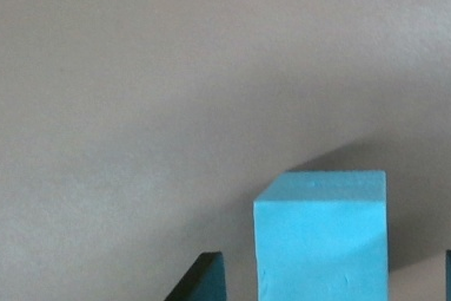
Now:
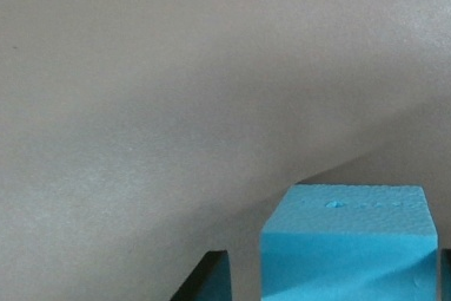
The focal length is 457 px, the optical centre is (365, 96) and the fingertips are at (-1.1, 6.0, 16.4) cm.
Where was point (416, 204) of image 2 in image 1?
[376, 183]
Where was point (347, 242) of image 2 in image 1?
[322, 212]
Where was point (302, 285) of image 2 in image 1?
[287, 249]
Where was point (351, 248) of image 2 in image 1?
[325, 217]
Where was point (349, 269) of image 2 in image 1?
[324, 235]
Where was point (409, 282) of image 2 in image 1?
[369, 247]
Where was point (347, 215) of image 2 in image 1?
[322, 191]
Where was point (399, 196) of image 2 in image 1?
[365, 178]
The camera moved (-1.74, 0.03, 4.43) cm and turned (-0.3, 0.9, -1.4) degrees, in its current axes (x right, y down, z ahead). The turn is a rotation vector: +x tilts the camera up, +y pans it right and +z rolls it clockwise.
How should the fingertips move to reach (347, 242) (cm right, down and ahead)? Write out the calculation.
Same point in image 1: (322, 212)
Lens distortion: small
Without the rotation = (322, 212) rotated by (0.3, -0.9, 1.4) degrees = (312, 208)
Disparity in x = 312 - 347 = -35 px
Pixels from centre = 312 - 365 = -53 px
Depth = (focal length * move right - pixels from centre * move ahead) / disparity = (457 * (-1.74) - (-53) * 4.43) / (-35) = (-795.18 - (-234.79)) / (-35) = -560.39 / (-35) = 16.0 cm
Right of the camera = (x - centre x) * depth / focal length = (347 - 365) * 16.0 / 457 = -0.6 cm
Down from the camera = (y - centre y) * depth / focal length = (242 - 96) * 16.0 / 457 = 5.1 cm
Offset = (right, down, depth) - fingertips = (-0.6, 5.1, 16.0) - (-1.1, 6.0, 16.4) = (0.5, -0.9, -0.4) cm
Would the fingertips close on that exact spot? yes
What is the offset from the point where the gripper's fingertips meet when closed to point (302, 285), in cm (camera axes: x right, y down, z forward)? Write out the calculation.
Same point in image 1: (287, 249)
Lens distortion: small
Without the rotation = (287, 249) rotated by (0.3, -0.9, 1.4) degrees = (276, 245)
Disparity in y = 245 - 285 = -40 px
Pixels from centre = 245 - 96 = 149 px
Depth = (focal length * move down - pixels from centre * move ahead) / disparity = (457 * 0.03 - 149 * 4.43) / (-40) = (13.71 - 660.07) / (-40) = -646.36 / (-40) = 16.2 cm
Right of the camera = (x - centre x) * depth / focal length = (302 - 365) * 16.2 / 457 = -2.2 cm
Down from the camera = (y - centre y) * depth / focal length = (285 - 96) * 16.2 / 457 = 6.7 cm
Offset = (right, down, depth) - fingertips = (-2.2, 6.7, 16.2) - (-1.1, 6.0, 16.4) = (-1.1, 0.7, -0.2) cm
Would the fingertips close on that exact spot? yes
